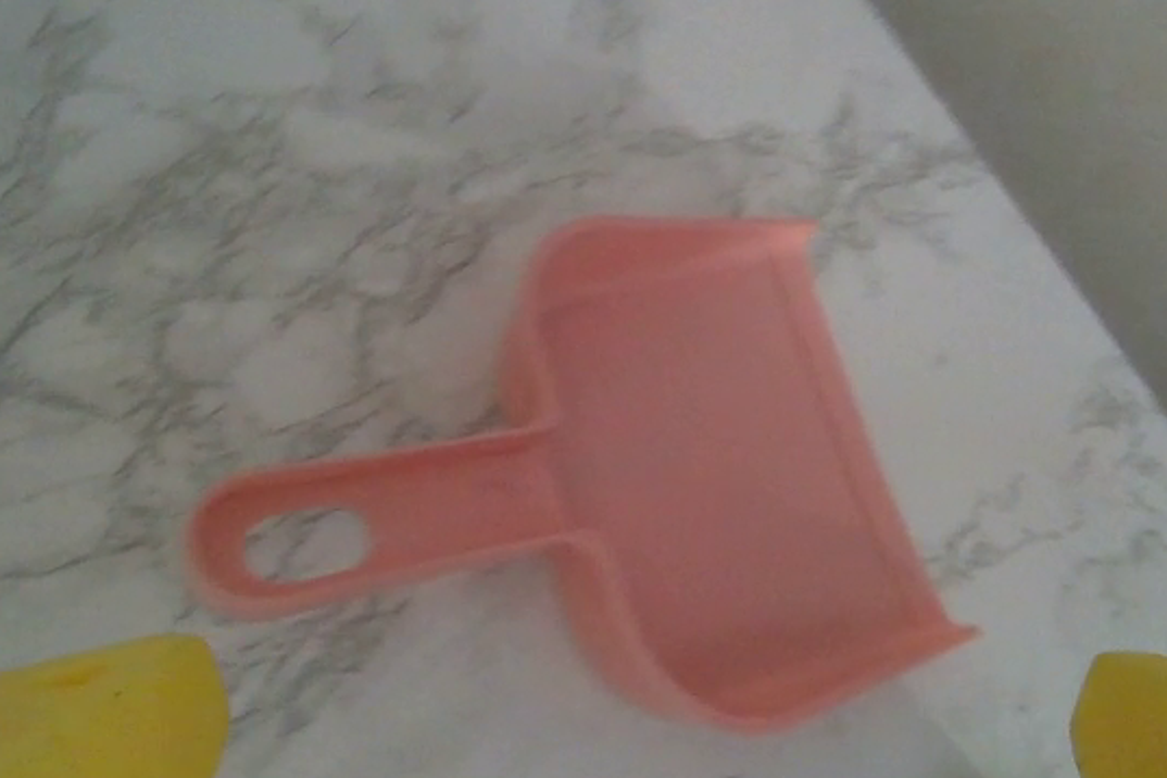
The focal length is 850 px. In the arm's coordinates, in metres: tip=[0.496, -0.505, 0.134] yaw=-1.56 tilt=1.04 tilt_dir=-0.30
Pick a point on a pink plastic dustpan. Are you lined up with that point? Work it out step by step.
Pink plastic dustpan: pixel (709, 494)
Spot straight below the gripper: (418, 754)
Offset right in the image ≈ 0.074 m
Offset up in the image ≈ 0.072 m
Image right, in the arm's axes = (cos(yaw), sin(yaw)) = (cos(-1.56), sin(-1.56)) = (0.011, -1.000)
Image up, in the arm's axes = (-sin(yaw), cos(yaw)) = (1.000, 0.011)
Move = offset right × image right + offset up × image up = 0.074 × (0.011, -1.000) + 0.072 × (1.000, 0.011) = (0.073, -0.073) m
Target = tip + move = (0.496, -0.505) + (0.073, -0.073) = (0.569, -0.578) m
Length of the move = √(0.073² + (-0.073)²) = 0.103 m
Lined up (within 0.02 m)? 0.103 ≥ 0.02, so no
